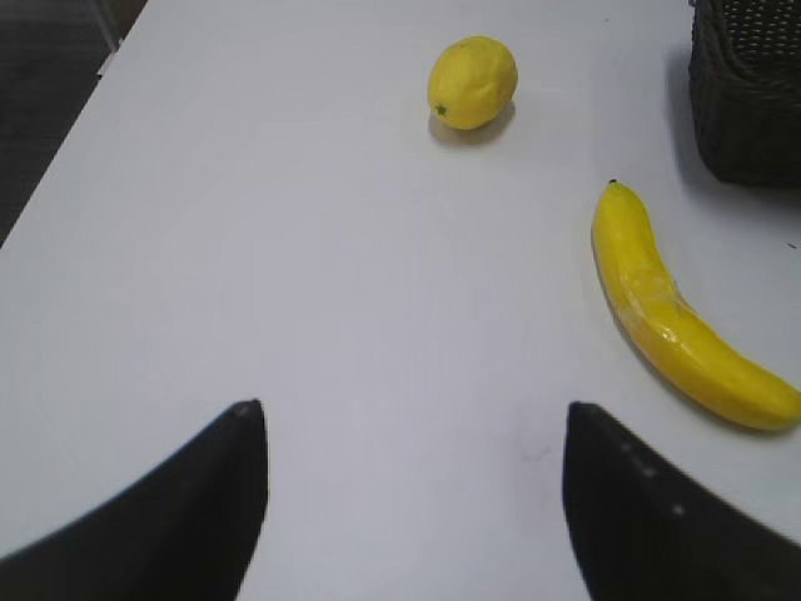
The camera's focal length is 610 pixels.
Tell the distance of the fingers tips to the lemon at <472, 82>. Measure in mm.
377

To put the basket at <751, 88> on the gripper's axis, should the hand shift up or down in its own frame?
up

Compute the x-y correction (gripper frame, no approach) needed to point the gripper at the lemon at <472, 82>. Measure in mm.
right by 45, up by 53

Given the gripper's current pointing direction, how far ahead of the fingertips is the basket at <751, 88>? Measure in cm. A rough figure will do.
32

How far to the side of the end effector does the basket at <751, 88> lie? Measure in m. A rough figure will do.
right by 0.22

